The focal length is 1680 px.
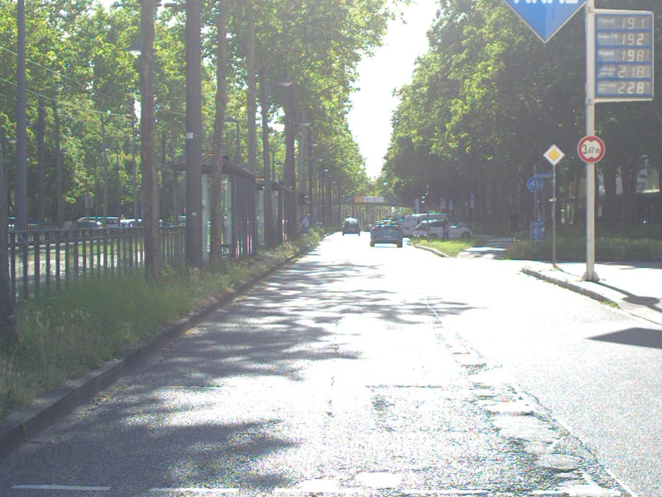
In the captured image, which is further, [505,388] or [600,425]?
[505,388]

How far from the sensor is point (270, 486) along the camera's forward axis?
945cm

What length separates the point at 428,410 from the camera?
13.0m

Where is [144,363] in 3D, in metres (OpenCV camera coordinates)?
(-1.83, 1.12, 16.52)

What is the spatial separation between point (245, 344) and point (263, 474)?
955cm

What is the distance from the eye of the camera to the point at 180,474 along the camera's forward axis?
32.5 feet

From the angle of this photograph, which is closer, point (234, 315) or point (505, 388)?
point (505, 388)

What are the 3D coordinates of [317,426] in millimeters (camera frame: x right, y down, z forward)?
(-96, 1281, 12162)

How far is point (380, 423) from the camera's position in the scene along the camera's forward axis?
1228cm

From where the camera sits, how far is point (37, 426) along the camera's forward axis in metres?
11.2

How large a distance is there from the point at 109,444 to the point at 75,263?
11.1 metres

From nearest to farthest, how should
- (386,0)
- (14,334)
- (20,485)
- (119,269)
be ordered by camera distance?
(20,485), (14,334), (119,269), (386,0)

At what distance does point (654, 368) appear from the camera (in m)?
17.2

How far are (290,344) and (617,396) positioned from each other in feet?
19.2

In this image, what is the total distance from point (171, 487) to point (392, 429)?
296cm

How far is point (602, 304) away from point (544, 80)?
48591 mm

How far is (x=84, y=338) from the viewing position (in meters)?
14.7

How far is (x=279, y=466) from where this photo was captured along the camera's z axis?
10131 millimetres

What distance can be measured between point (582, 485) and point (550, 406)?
159 inches

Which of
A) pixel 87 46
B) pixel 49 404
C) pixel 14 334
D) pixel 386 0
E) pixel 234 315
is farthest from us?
pixel 87 46

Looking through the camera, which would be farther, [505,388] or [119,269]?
[119,269]

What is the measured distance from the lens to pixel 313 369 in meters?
16.6

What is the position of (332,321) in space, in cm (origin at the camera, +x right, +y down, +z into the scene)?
(2, 104, 2409)
